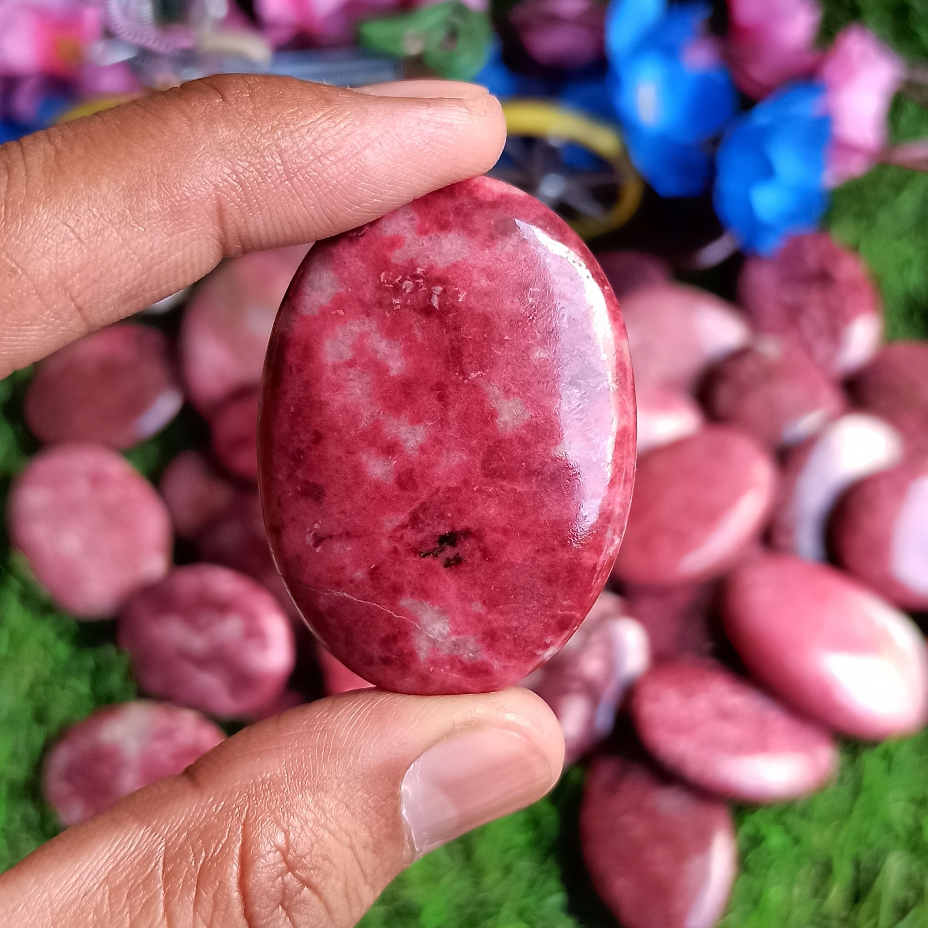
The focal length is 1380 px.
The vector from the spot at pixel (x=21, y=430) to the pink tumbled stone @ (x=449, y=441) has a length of 4.2 in.
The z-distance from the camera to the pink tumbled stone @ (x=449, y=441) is 5.5 in.
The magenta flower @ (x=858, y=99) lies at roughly 9.1 in from the camera.
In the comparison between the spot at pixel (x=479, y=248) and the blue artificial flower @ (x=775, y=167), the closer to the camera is the spot at pixel (x=479, y=248).
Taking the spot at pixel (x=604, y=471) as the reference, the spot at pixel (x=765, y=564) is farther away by 2.4 in.
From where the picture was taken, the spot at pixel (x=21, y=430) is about 8.7 in away.
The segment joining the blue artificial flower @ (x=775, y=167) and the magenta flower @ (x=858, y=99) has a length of 0.9 in.
